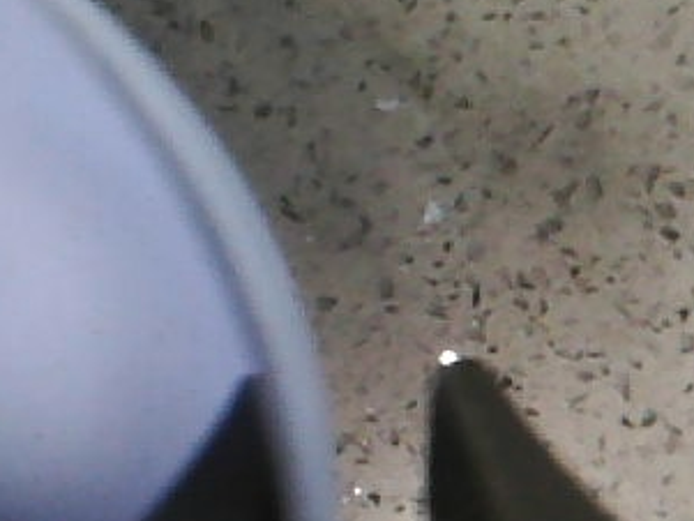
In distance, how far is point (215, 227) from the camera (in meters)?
0.16

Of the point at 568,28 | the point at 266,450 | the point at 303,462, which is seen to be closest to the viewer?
the point at 266,450

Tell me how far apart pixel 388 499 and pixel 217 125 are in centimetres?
5.9

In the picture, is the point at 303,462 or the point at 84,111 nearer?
the point at 303,462

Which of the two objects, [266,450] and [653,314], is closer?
[266,450]

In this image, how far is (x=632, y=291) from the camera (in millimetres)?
156

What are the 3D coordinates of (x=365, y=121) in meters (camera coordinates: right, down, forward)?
(0.003, -0.020, 0.162)

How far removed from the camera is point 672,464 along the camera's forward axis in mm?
157

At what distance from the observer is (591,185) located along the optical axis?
0.513 ft

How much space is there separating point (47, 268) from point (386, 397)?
2.07 inches

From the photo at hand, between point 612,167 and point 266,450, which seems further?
point 612,167

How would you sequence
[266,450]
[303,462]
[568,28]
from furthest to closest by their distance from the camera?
[568,28], [303,462], [266,450]

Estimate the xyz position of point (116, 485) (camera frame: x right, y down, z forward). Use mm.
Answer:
(-32, 31, 163)

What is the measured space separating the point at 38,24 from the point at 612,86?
79mm

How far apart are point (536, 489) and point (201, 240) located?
80 mm

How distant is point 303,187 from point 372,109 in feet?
0.05

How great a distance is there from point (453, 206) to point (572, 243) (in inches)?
0.69

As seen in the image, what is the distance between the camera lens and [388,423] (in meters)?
0.17

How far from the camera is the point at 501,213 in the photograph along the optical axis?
159mm

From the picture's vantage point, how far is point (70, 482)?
0.543ft

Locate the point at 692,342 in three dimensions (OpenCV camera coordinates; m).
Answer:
(0.047, 0.011, 0.155)

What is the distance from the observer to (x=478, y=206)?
0.524 ft

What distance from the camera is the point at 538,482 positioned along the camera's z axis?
0.09 m
